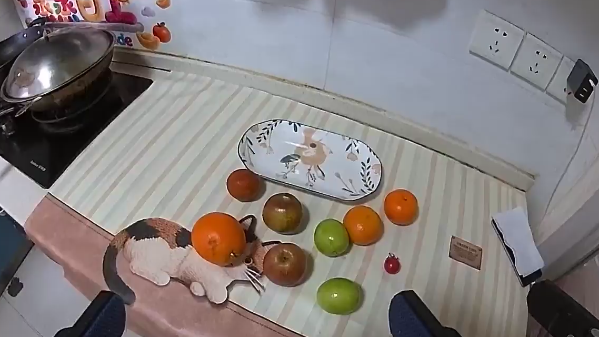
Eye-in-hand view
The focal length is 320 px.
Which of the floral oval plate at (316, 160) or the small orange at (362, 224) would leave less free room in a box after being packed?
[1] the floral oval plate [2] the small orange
[1] the floral oval plate

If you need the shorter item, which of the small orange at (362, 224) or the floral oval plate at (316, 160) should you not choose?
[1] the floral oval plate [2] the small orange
[1] the floral oval plate

